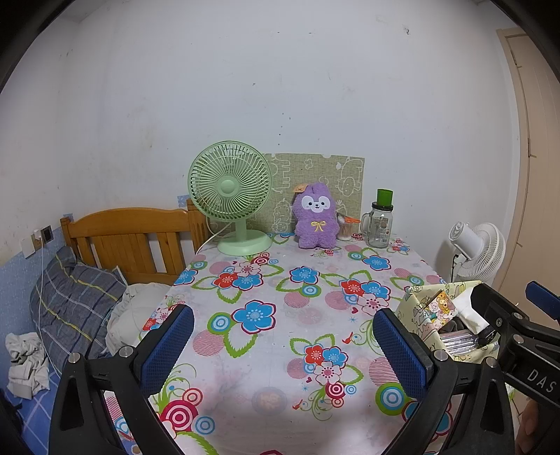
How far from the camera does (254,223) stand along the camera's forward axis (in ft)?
2.569

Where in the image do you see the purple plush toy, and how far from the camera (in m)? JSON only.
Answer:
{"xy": [317, 218], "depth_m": 0.647}

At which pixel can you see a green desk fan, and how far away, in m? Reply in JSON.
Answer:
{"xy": [231, 196], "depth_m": 0.512}

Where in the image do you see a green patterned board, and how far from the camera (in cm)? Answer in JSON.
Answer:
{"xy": [350, 181], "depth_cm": 71.9}

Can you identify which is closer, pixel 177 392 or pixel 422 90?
pixel 177 392

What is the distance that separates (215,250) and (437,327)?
620mm

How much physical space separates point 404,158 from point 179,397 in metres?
0.927

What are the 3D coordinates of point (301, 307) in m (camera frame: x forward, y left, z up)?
(0.414, -0.038, -0.125)

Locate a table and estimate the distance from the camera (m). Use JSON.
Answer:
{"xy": [280, 273], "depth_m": 0.534}

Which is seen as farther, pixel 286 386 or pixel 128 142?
pixel 128 142

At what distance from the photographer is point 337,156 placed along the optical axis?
68.5 cm

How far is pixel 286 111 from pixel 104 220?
0.890 m

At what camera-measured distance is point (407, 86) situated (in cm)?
55.1

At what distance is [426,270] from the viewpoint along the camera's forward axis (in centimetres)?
52.2

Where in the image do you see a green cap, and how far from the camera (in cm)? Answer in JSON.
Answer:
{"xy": [384, 197], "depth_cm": 60.4}

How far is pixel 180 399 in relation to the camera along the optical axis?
0.711 ft

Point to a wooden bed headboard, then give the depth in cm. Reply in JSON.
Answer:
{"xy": [130, 238], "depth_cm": 76.2}

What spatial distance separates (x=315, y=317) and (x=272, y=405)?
191 millimetres

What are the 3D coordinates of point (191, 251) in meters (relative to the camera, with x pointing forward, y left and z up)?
(0.821, 0.366, -0.028)

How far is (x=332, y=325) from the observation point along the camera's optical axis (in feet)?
1.201

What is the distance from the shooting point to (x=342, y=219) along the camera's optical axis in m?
0.697

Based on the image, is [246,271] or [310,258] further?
[310,258]

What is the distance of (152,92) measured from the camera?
21.91 inches
